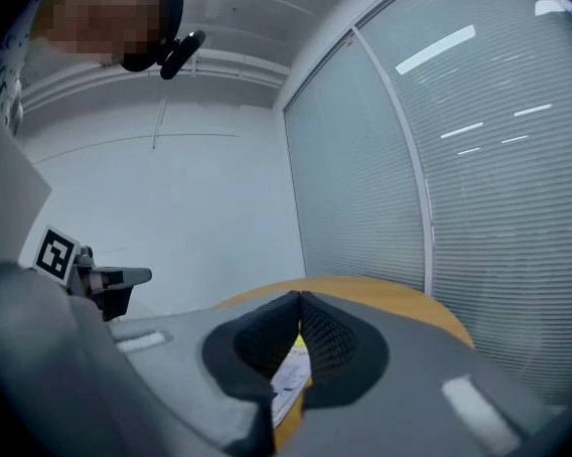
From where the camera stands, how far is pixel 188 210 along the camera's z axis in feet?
4.334

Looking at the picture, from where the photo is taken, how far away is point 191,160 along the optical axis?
134.3 cm

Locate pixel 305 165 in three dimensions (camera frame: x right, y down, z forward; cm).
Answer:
(16.8, -55.5, 126.4)

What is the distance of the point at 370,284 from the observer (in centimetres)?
68.1

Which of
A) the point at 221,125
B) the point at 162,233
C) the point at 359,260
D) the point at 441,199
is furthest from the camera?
the point at 221,125

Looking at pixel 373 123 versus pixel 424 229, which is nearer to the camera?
pixel 424 229

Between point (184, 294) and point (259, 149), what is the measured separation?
1.701m

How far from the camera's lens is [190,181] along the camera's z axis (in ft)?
4.390

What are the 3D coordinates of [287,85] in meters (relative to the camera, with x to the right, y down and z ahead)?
(-0.020, -1.635, 1.325)

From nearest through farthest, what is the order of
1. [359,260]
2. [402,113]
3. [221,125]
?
[402,113]
[359,260]
[221,125]

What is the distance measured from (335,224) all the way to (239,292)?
3.707ft

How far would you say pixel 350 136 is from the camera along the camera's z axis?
2.596 feet

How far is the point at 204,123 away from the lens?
1399mm

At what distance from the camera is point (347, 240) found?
0.955 meters

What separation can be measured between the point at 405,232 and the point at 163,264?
1.820 m

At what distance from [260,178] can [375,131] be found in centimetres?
123.4

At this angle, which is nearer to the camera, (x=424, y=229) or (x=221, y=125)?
(x=424, y=229)

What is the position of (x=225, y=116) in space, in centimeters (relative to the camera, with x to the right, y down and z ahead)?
(-75.4, -131.4, 149.4)

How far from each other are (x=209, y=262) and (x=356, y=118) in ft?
5.369

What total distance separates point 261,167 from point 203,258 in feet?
3.651

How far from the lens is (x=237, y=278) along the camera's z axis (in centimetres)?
145.4

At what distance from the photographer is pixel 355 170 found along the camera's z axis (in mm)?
811
